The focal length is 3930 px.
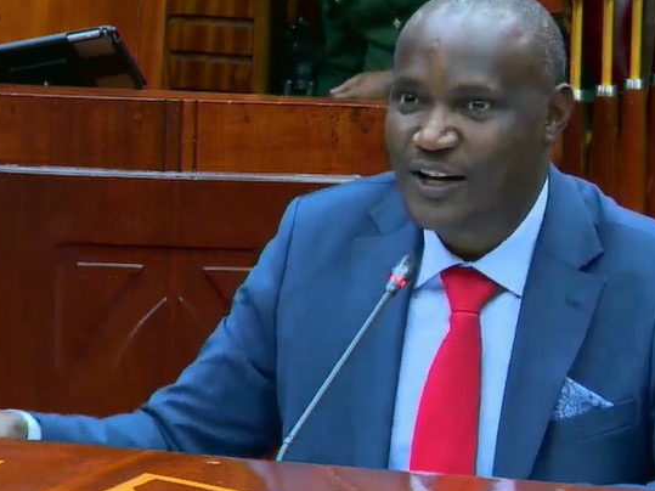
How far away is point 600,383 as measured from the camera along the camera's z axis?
4690 millimetres

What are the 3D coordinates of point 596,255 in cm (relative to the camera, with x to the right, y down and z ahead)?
(33, 1, 483)

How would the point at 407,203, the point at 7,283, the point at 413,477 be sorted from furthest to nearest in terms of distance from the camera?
the point at 7,283
the point at 407,203
the point at 413,477

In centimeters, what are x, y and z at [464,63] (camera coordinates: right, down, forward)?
(16, -21, 464)

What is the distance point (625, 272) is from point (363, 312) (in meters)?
0.33

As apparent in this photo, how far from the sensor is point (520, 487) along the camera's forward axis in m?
3.94

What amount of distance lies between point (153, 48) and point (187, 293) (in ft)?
9.81

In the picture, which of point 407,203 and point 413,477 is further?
point 407,203

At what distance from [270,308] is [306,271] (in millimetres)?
67

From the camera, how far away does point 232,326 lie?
5071mm

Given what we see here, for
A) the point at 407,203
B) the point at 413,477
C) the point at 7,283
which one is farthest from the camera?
the point at 7,283

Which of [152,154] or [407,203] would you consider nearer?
[407,203]

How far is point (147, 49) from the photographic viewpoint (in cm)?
1102

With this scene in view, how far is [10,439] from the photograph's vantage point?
14.2ft

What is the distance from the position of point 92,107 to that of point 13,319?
1.52ft

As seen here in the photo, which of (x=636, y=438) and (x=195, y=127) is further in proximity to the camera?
(x=195, y=127)

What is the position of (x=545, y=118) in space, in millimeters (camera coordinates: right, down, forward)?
(267, -156, 4815)

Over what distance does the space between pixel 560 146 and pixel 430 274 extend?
399 centimetres

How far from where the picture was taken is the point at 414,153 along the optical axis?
184 inches

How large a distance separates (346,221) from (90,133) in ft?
9.95

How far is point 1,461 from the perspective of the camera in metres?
4.10

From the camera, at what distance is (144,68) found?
433 inches

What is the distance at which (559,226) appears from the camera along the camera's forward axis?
4866mm
